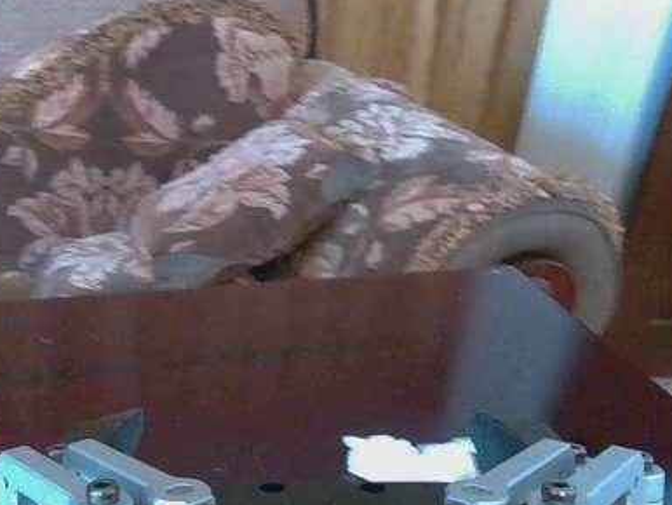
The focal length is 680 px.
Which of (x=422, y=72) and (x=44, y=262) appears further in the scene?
(x=422, y=72)

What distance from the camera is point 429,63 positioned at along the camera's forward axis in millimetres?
2257

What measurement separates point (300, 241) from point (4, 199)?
1.779 feet

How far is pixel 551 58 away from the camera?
192.6cm

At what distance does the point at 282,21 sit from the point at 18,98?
513 mm

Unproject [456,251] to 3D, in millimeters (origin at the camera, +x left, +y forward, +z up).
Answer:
(-143, 833, 1)

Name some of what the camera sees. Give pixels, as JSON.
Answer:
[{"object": "white crumpled scrap", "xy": [409, 455]}]

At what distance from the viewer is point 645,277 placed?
1.741 m

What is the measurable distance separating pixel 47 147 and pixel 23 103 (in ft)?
0.284

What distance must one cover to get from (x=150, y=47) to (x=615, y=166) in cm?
114.6

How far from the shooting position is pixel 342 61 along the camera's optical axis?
220.3cm

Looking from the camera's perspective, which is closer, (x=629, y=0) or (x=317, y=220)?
(x=317, y=220)

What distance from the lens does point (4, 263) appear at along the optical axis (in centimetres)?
115.4

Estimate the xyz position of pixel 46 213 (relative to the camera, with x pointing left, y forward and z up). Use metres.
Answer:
(0.510, 1.158, 0.069)

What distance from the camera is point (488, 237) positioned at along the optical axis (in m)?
0.840

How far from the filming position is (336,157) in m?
1.023

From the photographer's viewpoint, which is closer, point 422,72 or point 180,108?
point 180,108

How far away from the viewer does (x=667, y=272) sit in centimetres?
174.2
